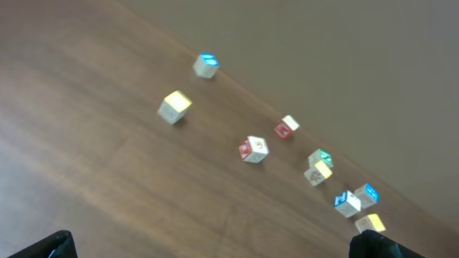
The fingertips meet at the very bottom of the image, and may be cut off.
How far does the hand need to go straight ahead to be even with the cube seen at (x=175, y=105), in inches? 12.6 in.
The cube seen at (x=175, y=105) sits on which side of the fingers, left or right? Left.
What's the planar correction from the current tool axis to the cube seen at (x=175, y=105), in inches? Left 2.4 in, then down 2.4 in.
